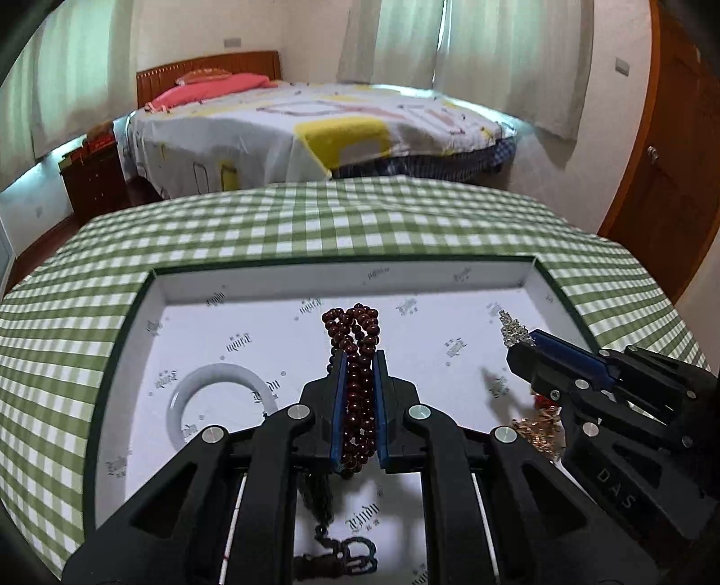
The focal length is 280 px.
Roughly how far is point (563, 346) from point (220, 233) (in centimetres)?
30.7

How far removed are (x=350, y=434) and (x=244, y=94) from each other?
179.7 centimetres

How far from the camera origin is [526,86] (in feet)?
3.167

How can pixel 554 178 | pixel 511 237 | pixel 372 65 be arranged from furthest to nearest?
pixel 372 65, pixel 554 178, pixel 511 237

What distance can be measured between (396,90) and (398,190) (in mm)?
1556

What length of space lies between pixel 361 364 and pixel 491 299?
15.3cm

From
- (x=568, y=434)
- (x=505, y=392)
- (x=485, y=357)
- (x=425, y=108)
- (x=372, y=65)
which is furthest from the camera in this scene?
(x=372, y=65)

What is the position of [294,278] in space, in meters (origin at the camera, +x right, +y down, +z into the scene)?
(-0.048, -0.009, 0.195)

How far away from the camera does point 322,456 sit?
0.215 ft

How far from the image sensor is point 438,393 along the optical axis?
15.9 cm

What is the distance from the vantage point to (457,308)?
21.2cm

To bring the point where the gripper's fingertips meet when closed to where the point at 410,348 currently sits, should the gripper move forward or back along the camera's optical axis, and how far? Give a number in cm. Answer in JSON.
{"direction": "forward", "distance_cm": 5.1}

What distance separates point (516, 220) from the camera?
363 millimetres

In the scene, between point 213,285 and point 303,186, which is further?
point 303,186

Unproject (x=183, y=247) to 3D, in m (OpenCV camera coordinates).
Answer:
(-0.184, -0.044, 0.243)

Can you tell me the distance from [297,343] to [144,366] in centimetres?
11.5

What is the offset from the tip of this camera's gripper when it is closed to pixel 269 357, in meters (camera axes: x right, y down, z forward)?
(-0.058, 0.008, 0.037)

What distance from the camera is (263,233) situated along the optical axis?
26.7cm

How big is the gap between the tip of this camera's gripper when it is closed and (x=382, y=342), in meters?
0.055

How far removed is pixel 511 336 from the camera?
0.448 ft

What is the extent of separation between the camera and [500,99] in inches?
42.72

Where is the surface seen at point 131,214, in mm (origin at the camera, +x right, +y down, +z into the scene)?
(-386, -128, 336)

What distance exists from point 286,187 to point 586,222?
1.661m

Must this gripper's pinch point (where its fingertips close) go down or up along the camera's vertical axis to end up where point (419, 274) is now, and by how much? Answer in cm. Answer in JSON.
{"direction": "up", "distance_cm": 4.7}

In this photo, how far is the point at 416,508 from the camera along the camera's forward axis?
0.107 meters

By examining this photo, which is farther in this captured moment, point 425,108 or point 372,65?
point 372,65

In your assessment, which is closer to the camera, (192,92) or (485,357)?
(485,357)
